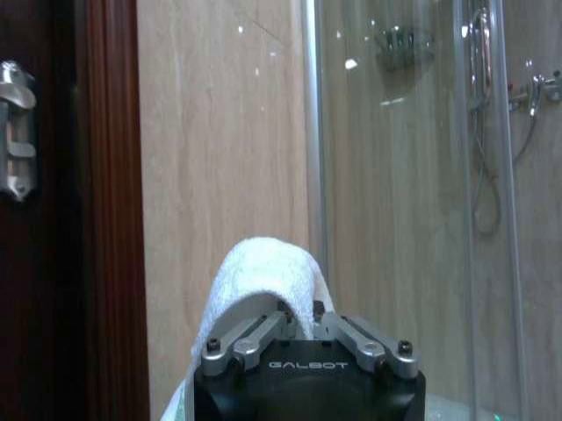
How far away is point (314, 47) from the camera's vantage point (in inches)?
32.17

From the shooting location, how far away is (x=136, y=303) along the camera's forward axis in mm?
410

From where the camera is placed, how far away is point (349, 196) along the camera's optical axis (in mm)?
776

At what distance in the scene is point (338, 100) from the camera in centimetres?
79.7

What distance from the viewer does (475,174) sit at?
0.609m

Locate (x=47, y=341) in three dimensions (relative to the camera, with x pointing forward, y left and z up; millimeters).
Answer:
(410, 342, -139)

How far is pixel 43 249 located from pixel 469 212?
771mm

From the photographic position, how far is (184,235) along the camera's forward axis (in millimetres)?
496

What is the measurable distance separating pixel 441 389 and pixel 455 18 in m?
0.621

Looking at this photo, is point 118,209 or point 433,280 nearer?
point 118,209

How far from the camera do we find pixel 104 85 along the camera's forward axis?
0.394 m

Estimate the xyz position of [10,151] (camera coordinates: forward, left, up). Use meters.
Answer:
(0.382, 0.368, 0.062)

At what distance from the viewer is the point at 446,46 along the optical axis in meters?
0.641

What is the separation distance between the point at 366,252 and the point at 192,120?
0.487 metres

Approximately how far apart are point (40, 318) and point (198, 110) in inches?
13.41

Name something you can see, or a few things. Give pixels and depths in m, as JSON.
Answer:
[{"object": "towel", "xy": [263, 277], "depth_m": 0.179}]

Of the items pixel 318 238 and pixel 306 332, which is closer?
pixel 306 332

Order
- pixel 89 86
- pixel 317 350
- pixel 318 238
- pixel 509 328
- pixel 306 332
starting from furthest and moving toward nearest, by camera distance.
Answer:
pixel 318 238
pixel 509 328
pixel 89 86
pixel 306 332
pixel 317 350
